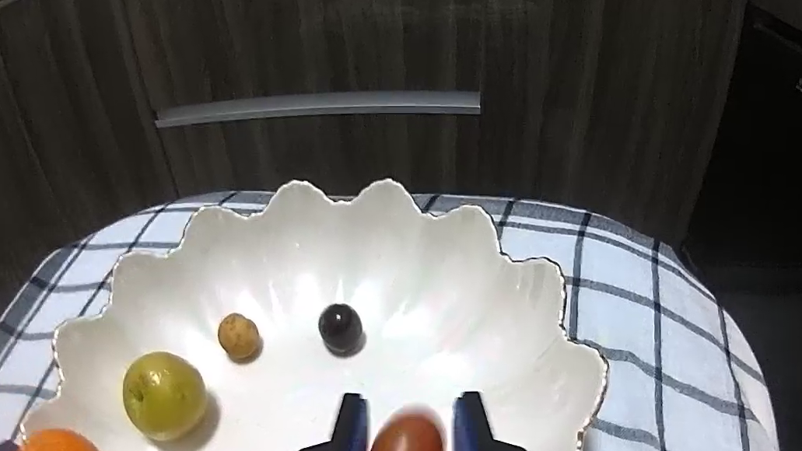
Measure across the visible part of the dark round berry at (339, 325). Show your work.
Physical span ≈ 3.1 cm
Endpoints: (332, 305), (349, 354)
Apparent span = √((349 - 332)² + (354 - 305)²) = 52 px
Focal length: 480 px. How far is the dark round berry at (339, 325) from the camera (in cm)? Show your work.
Distance = focal length × physical span / apparent span = 480 × 3.1 / 52 = 28.6 cm
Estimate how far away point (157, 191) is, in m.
0.889
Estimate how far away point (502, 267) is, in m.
0.262
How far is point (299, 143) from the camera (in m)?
0.791
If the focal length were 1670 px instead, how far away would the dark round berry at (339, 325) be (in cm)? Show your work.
Distance = focal length × physical span / apparent span = 1670 × 3.1 / 52 = 99.6 cm
